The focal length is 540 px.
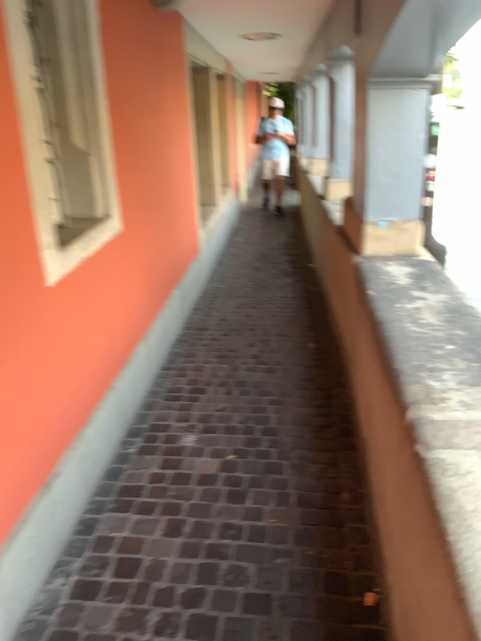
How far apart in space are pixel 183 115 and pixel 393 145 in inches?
79.4

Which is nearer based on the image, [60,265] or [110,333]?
[60,265]

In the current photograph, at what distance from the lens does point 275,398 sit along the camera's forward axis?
2850 millimetres

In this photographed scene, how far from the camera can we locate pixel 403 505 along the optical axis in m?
1.33

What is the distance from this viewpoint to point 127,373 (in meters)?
2.69

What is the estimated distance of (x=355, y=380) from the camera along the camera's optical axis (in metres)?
2.30

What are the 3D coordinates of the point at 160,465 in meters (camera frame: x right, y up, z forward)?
(-0.35, -0.64, 2.32)

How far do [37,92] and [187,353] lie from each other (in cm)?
175

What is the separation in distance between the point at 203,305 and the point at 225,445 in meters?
1.92

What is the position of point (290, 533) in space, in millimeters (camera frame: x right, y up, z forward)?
(175, -767, 1919)

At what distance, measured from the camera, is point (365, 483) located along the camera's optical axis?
2.03m

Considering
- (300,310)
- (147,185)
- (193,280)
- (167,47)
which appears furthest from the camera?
(193,280)

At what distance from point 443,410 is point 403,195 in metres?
1.69

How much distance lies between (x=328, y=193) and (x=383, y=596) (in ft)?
11.3

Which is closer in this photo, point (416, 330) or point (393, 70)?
point (416, 330)

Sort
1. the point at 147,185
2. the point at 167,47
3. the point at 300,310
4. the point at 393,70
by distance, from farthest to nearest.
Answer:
1. the point at 300,310
2. the point at 167,47
3. the point at 147,185
4. the point at 393,70

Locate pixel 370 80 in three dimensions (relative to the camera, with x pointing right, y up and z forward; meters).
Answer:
(0.62, 1.14, 2.56)

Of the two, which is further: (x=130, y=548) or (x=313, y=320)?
(x=313, y=320)

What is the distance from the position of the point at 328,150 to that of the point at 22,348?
361cm

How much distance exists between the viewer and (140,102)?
9.75ft

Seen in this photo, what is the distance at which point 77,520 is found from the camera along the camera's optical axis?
201 centimetres

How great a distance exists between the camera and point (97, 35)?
7.40 ft

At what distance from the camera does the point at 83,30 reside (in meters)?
2.18
